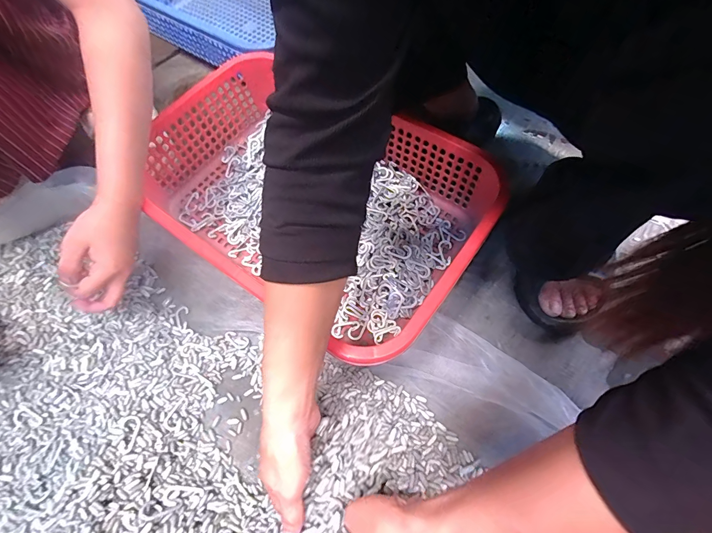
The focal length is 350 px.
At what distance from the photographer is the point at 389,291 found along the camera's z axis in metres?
0.435

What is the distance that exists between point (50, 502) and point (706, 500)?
1.671ft

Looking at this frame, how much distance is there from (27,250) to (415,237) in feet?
1.856

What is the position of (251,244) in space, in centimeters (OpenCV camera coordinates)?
(-14.9, -3.1, 50.3)

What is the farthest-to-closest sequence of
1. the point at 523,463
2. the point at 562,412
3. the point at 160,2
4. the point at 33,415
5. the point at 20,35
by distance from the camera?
the point at 160,2
the point at 33,415
the point at 20,35
the point at 562,412
the point at 523,463

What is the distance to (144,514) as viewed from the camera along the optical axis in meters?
0.333

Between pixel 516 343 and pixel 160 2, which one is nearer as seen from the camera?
pixel 516 343

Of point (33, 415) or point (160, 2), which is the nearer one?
point (33, 415)

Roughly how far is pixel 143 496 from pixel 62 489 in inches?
3.02

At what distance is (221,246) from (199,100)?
0.216m

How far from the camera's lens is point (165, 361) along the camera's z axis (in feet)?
1.381

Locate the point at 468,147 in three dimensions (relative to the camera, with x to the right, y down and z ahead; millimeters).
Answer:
(140, -148, 428)

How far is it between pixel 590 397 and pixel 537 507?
0.253 m

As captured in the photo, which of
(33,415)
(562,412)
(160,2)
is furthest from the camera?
(160,2)

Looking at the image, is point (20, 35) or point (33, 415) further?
point (33, 415)

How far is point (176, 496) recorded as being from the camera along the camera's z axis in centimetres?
35.3

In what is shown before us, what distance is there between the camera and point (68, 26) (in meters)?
0.436

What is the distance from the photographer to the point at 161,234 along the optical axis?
0.523 m

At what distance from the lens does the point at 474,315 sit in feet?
1.438

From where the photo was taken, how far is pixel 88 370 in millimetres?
419

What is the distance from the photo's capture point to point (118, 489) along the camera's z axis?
0.341 meters

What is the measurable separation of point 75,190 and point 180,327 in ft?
0.831

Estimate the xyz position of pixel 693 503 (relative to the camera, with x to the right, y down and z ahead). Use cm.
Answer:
(16.5, 11.6, 16.2)
